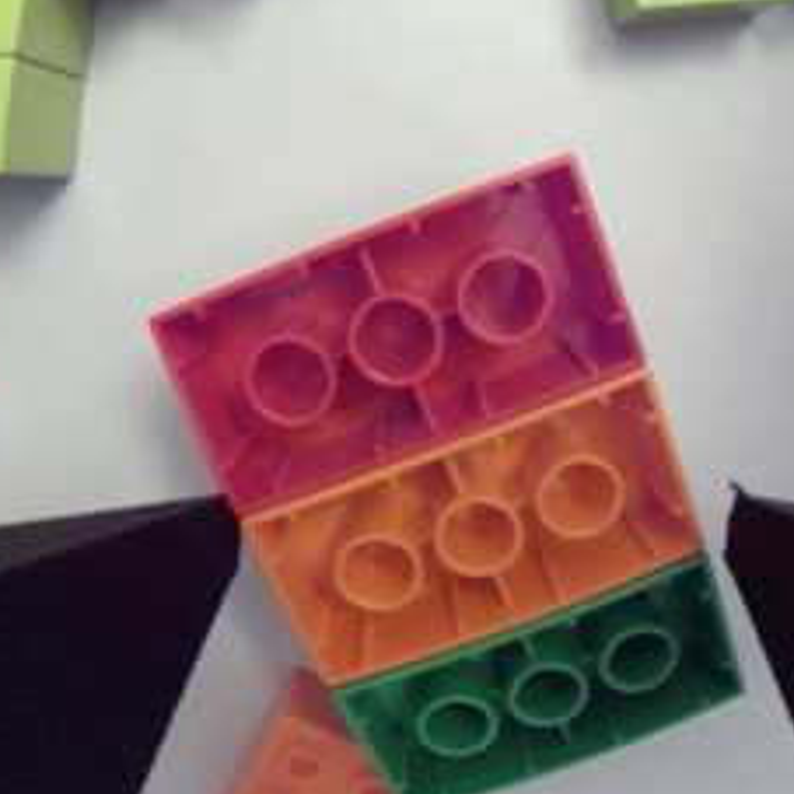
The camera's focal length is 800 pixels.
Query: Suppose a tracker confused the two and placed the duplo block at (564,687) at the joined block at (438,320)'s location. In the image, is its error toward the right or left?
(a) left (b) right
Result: a
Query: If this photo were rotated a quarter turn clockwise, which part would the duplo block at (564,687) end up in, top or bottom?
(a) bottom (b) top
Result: a
